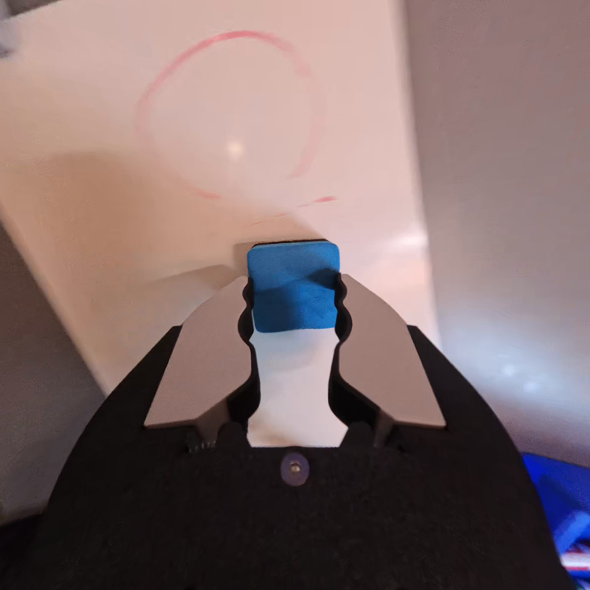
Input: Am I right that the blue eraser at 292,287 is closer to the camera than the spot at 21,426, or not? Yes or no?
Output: Yes
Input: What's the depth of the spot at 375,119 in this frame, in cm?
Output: ~13.7 cm
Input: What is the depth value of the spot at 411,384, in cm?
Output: ~7.1 cm
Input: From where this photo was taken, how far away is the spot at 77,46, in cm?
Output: ~12.1 cm
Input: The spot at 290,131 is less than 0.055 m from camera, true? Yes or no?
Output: No
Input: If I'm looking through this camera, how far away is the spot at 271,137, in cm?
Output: ~13.6 cm
